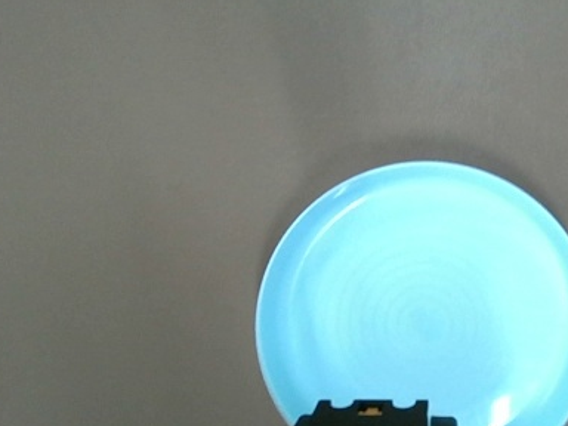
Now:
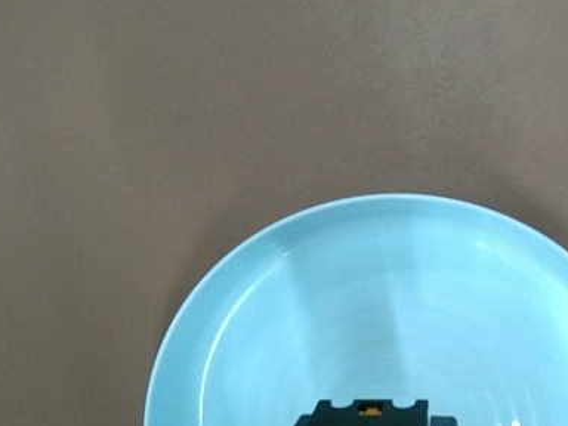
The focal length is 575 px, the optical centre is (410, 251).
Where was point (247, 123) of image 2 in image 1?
[325, 115]
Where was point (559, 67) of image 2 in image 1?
[531, 80]
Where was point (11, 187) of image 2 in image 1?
[163, 156]
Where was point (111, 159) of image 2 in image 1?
[232, 137]
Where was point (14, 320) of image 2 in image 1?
[161, 247]
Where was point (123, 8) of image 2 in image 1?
[244, 37]
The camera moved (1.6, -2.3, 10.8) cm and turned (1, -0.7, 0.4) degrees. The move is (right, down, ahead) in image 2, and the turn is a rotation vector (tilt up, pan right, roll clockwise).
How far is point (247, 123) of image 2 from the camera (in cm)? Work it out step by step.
Match in image 1: (325, 115)
Lens distortion: small
With the camera's turn undone = (325, 115) rotated by (-1, 0.7, -0.4) degrees = (332, 126)
Parallax in x = 332 − 247 = 85 px
Pixels from centre = 332 − 410 = -78 px
Depth = (focal length × move right − pixels from centre × move ahead) ÷ parallax = (575 × 1.6 − (-78) × 10.8) ÷ 85 = (920 − (-842.4)) ÷ 85 = 1762.4 ÷ 85 = 20.7 cm
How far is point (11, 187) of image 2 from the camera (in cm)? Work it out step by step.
Match in image 1: (163, 156)
Lens distortion: small
With the camera's turn undone = (163, 156) rotated by (-1, 0.7, -0.4) degrees = (171, 168)
Parallax in x = 171 − 11 = 160 px
Pixels from centre = 171 − 410 = -239 px
Depth = (focal length × move right − pixels from centre × move ahead) ÷ parallax = (575 × 1.6 − (-239) × 10.8) ÷ 160 = (920 − (-2581.2)) ÷ 160 = 3501.2 ÷ 160 = 21.9 cm
